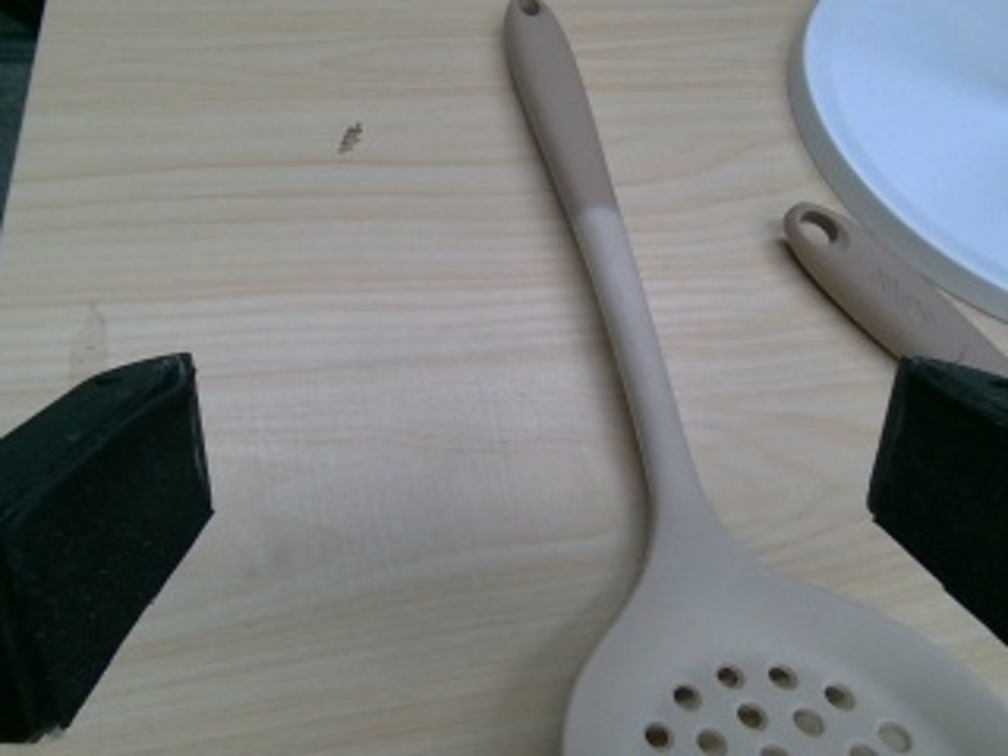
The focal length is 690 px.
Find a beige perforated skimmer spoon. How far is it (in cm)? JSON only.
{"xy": [744, 666], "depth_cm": 17.1}
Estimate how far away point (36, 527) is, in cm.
6.1
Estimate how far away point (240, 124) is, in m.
0.242
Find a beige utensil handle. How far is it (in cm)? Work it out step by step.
Pixel: (877, 291)
Opposite edges: (870, 335), (925, 278)
Apparent size = sqrt((925 - 870)**2 + (335 - 278)**2) = 79 px
Physical size ~ 2.4 cm
Distance from the camera = focal length * physical size / apparent size = 690 * 2.4 / 79 = 21.0 cm
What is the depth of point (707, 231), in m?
0.243
